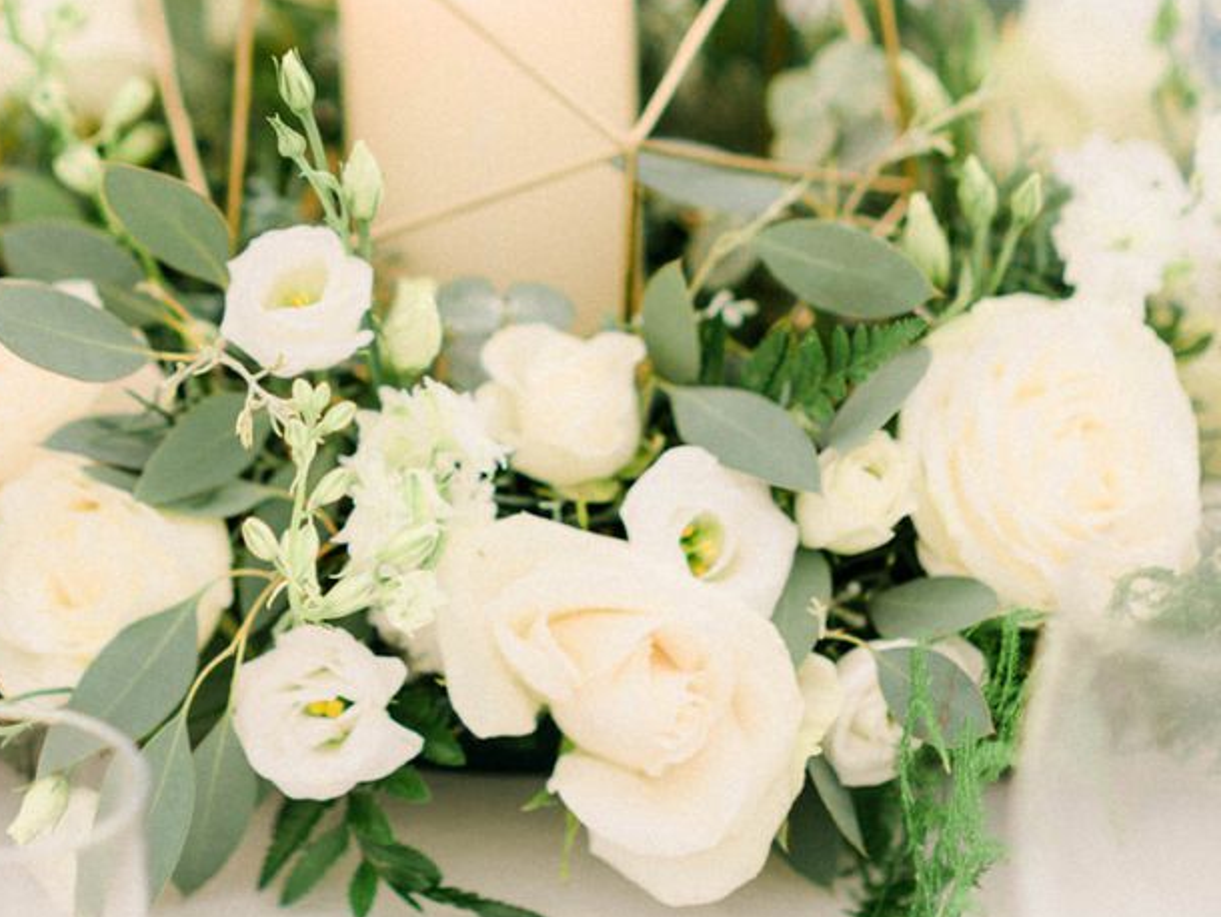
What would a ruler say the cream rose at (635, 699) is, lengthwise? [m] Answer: I'd guess 0.094 m.
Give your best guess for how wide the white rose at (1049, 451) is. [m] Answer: Around 0.068 m across.
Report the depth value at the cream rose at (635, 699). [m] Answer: That's 0.634 m.
